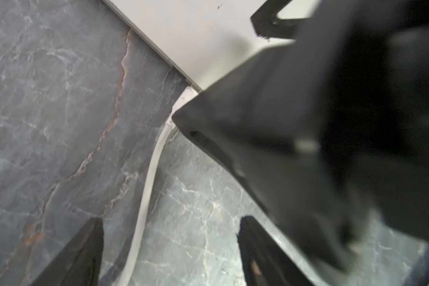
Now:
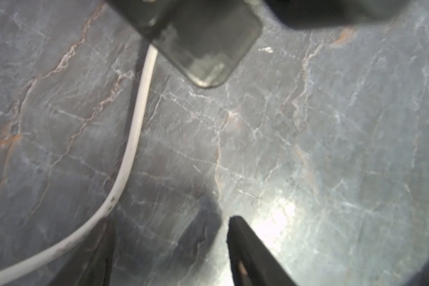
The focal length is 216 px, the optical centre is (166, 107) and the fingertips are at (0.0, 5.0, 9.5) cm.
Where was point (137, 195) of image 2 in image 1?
[140, 282]
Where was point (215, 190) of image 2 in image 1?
[204, 273]
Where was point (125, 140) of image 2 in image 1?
[132, 233]
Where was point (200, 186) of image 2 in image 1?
[191, 270]
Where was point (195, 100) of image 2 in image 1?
[187, 195]
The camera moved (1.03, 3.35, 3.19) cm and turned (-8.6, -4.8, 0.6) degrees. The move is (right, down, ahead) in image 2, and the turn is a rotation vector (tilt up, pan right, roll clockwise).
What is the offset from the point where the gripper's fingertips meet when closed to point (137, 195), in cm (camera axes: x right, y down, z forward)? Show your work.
In image 1: (140, 282)
Lens distortion: small, but non-square pixels can throw off triangulation
Depth by eye ≈ 10.0 cm
Right of the camera ≈ -1.3 cm
Down from the camera ≈ 3.8 cm
From the fingertips = (right, down, depth) - fingertips = (-1.3, 3.8, 10.0) - (0.0, 5.0, 9.5) = (-1.3, -1.2, 0.5) cm
If I closed now, would that point be between the fingertips? maybe
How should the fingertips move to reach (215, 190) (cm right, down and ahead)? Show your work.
In image 1: (204, 273)
Lens distortion: small, but non-square pixels can throw off triangulation
Depth by eye ≈ 10.4 cm
Right of the camera ≈ 2.4 cm
Down from the camera ≈ 3.8 cm
From the fingertips = (right, down, depth) - fingertips = (2.4, 3.8, 10.4) - (0.0, 5.0, 9.5) = (2.4, -1.2, 0.9) cm
If I closed now, would that point be between the fingertips? maybe
